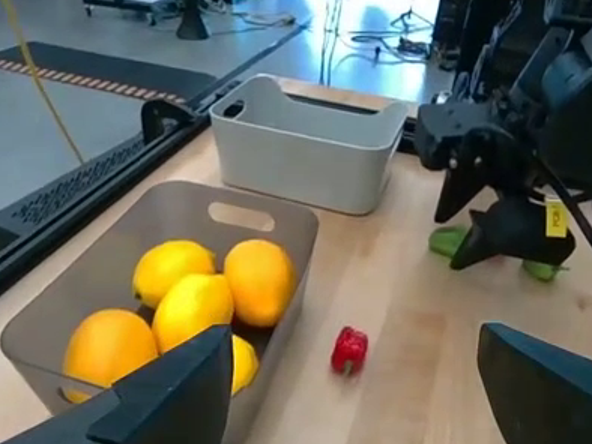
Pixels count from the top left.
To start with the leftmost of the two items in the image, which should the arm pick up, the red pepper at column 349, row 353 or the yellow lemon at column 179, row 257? The yellow lemon
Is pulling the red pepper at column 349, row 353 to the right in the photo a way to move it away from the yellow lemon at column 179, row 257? Yes
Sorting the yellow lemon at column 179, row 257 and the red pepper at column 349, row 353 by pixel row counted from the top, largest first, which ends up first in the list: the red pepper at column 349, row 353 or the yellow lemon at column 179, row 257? The red pepper
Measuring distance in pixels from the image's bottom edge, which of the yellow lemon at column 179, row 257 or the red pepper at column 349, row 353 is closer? The red pepper
